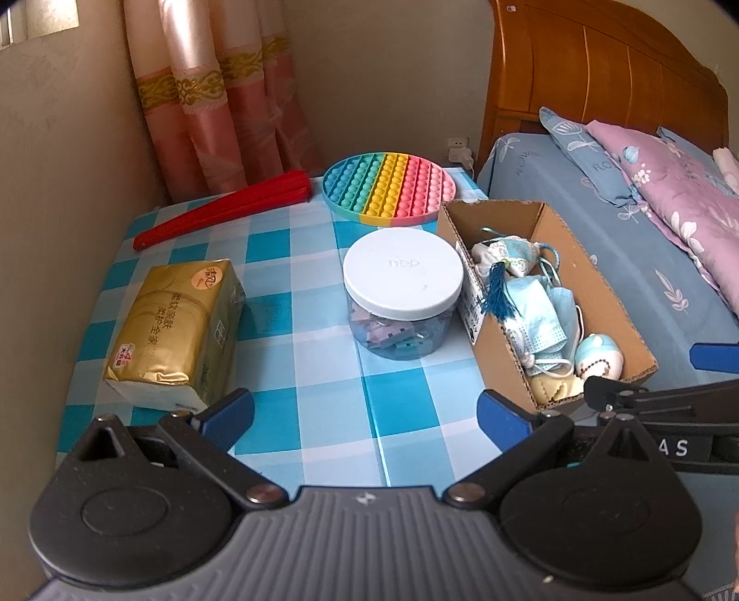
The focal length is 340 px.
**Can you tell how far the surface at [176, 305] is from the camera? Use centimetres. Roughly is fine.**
27 centimetres

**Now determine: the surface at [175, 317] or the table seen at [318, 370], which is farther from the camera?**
the table seen at [318, 370]

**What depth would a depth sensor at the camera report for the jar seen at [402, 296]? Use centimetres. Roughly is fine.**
26 centimetres

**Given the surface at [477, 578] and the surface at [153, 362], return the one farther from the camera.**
the surface at [153, 362]

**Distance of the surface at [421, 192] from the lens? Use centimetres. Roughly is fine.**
47 centimetres

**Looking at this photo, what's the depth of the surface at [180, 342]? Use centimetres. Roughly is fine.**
24 centimetres

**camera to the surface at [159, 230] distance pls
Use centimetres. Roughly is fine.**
42 centimetres

